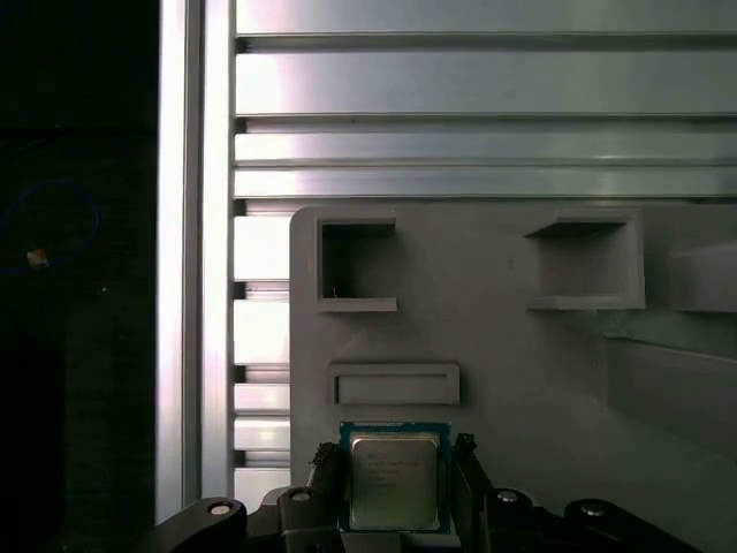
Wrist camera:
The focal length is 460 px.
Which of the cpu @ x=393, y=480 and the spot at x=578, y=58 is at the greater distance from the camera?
the spot at x=578, y=58
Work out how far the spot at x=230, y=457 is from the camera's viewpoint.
21.8 centimeters
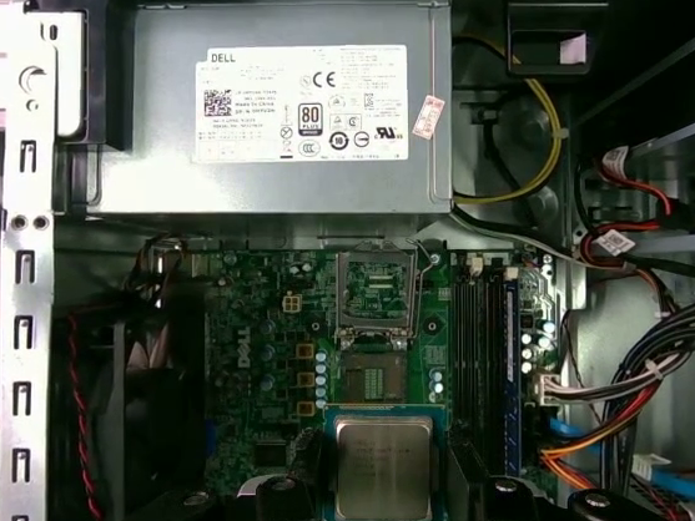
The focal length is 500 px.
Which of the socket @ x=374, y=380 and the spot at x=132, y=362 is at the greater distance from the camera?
the socket @ x=374, y=380
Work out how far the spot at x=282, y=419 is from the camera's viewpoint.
32.0 centimeters
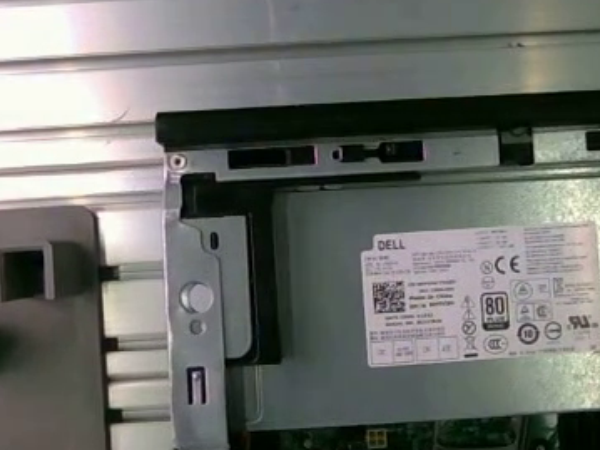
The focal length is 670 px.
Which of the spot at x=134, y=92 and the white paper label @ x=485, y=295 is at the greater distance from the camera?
the spot at x=134, y=92
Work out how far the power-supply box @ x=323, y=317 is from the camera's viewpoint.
21.3 centimeters
